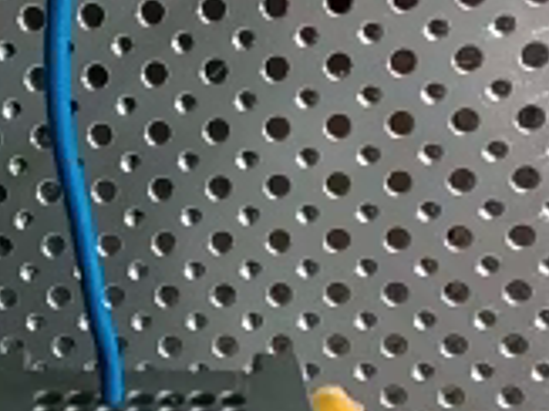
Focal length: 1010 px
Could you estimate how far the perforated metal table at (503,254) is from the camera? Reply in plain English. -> In this image, the depth of the perforated metal table at (503,254) is roughly 36.0 cm.
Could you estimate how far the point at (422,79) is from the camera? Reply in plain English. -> In this image, the depth of the point at (422,79) is roughly 34.3 cm.
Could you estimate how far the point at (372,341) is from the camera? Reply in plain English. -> In this image, the depth of the point at (372,341) is roughly 37.0 cm.
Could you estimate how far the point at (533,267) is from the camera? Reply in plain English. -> In this image, the depth of the point at (533,267) is roughly 36.2 cm.
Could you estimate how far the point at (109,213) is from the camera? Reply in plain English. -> In this image, the depth of the point at (109,213) is roughly 35.5 cm.
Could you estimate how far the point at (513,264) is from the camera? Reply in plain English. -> In this image, the depth of the point at (513,264) is roughly 36.1 cm.
